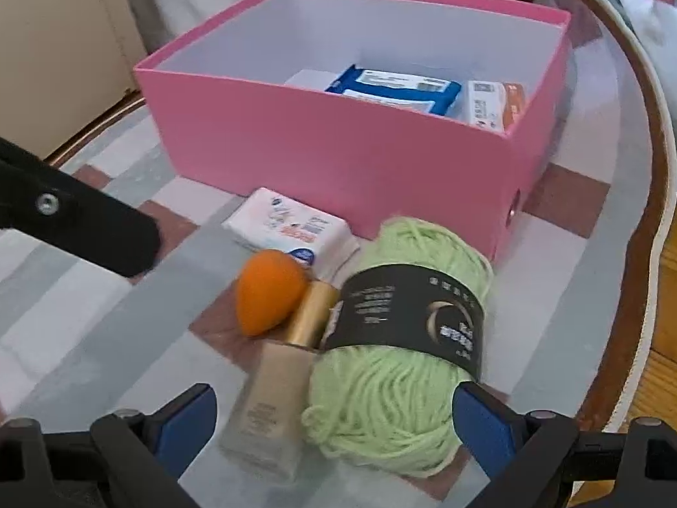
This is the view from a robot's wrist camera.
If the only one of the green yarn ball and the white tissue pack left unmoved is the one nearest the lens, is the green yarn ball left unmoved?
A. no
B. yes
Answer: B.
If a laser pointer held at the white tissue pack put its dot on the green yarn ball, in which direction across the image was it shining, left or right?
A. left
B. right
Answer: B.
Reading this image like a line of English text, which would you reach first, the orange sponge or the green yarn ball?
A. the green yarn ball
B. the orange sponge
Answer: B.
